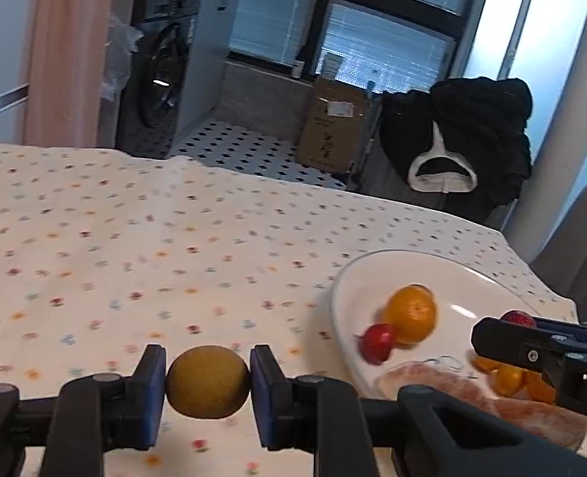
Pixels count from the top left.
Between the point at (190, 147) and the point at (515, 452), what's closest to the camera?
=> point at (515, 452)
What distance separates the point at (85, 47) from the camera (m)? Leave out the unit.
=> 1.078
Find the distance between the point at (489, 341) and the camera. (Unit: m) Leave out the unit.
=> 0.212
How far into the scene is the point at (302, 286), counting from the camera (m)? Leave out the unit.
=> 0.377
